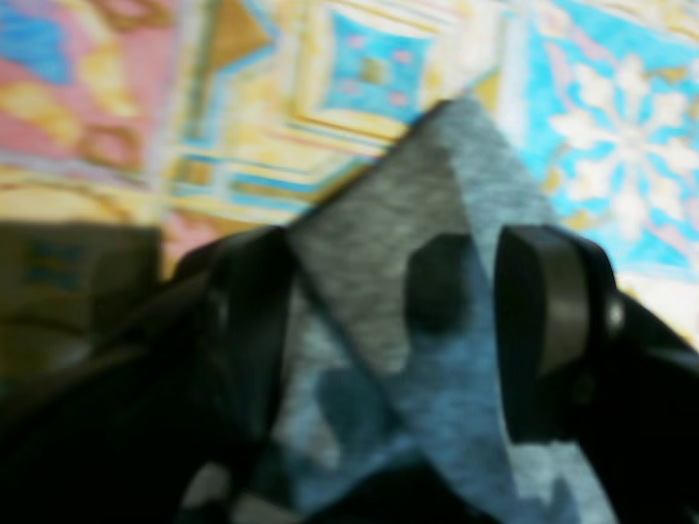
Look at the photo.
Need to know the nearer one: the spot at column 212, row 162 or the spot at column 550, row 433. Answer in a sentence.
Out of the spot at column 212, row 162 and the spot at column 550, row 433, closest to the camera is the spot at column 550, row 433.

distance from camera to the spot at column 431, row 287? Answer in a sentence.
In this image, the depth of the spot at column 431, row 287 is roughly 12.4 cm.

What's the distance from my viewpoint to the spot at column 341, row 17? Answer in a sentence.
The distance from the camera to the spot at column 341, row 17 comes out to 14.0 cm.

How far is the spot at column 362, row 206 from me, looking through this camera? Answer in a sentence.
The picture puts the spot at column 362, row 206 at a depth of 13.0 cm.

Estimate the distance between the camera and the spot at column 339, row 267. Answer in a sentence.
Relative to the camera, the spot at column 339, row 267 sits at a depth of 12.5 cm.

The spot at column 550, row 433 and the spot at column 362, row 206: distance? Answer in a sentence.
In the real scene, the spot at column 550, row 433 and the spot at column 362, row 206 are separated by 7.1 cm, point to point.

